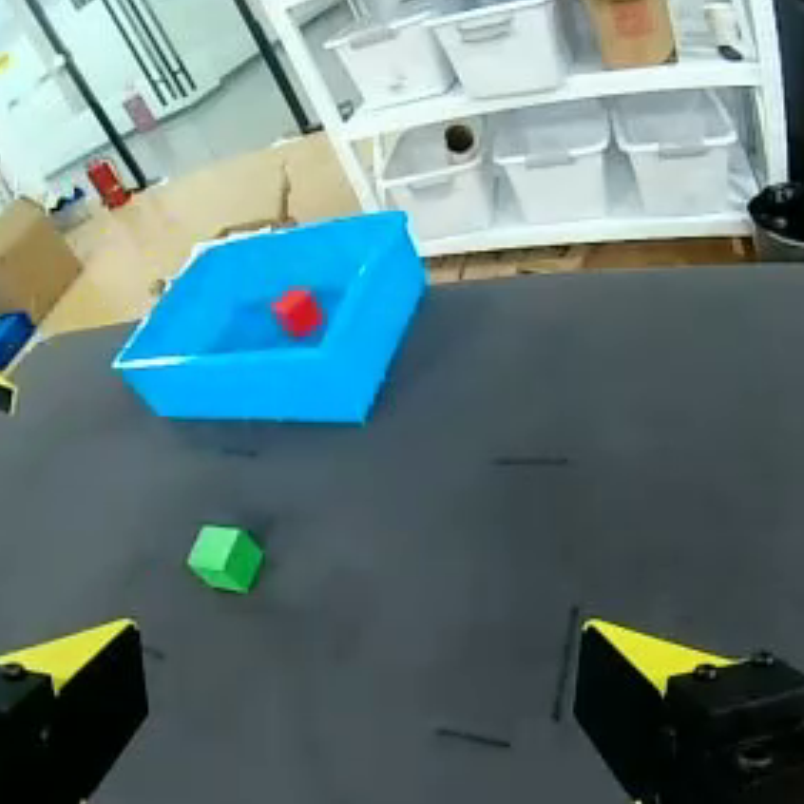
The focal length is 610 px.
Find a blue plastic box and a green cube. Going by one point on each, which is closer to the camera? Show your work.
Blue plastic box: at (315, 374), depth ≈ 38.9 cm
Green cube: at (226, 554), depth ≈ 34.4 cm
Compare the depths: 34.4 < 38.9
Answer: green cube
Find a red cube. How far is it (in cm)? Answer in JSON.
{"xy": [295, 309], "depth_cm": 49.4}
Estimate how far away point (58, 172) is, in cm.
396.4
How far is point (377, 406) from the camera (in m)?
0.424
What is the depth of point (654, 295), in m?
0.393
